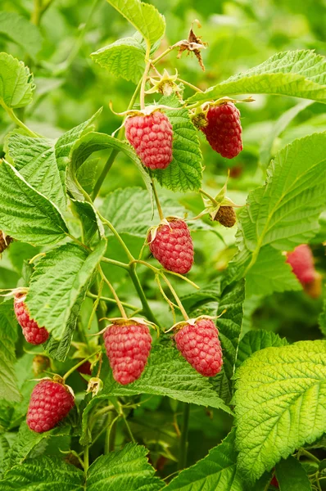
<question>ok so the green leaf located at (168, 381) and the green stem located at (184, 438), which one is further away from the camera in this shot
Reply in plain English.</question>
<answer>The green stem, by depth.</answer>
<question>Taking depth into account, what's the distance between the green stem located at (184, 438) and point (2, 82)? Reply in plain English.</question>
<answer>Best guess: 18.1 centimetres.</answer>
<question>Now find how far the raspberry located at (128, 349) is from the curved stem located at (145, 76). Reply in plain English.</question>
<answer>approx 10.5 centimetres</answer>
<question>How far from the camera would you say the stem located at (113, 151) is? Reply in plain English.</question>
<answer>It's roughly 37.8 centimetres from the lens.</answer>
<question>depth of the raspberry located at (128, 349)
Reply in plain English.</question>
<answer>Somewhere near 34.8 centimetres.</answer>
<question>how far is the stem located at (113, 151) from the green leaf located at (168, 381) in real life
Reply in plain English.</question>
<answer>It's about 9.6 centimetres.</answer>
